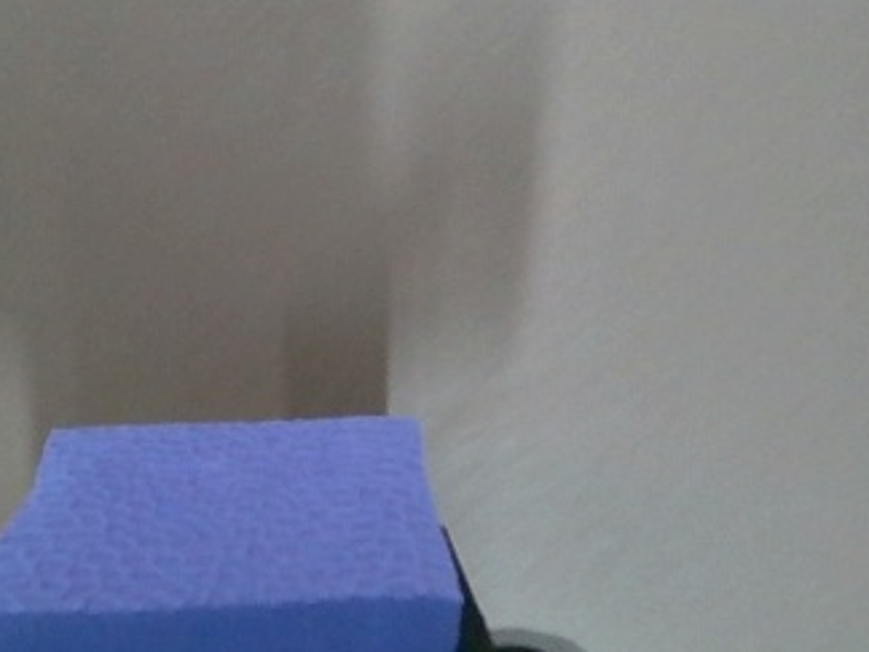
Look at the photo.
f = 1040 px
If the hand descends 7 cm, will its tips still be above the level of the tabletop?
no

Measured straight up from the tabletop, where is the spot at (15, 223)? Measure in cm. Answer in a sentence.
Its height is 0.0 cm.

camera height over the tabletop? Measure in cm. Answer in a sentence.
The camera is at 18.8 cm.

